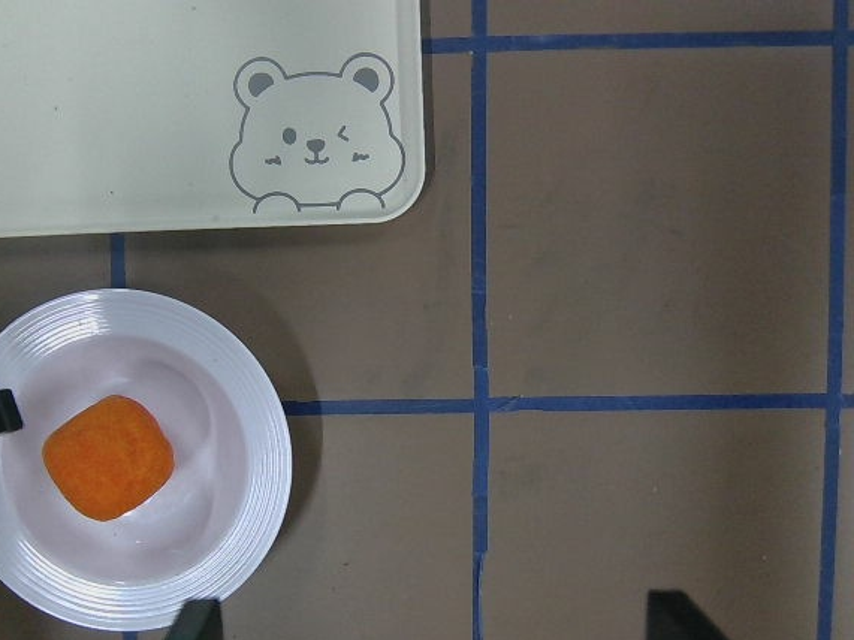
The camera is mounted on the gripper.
**Question:** Looking at a transparency of this image from its reverse side, is the tray at 71,115 to the left or right? Return JSON.
**Answer:** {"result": "right"}

**Question:** For a person standing where the camera is and facing the same way, which hand, left or right, is nearer to the tray at 71,115? Return JSON.
**Answer:** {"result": "left"}

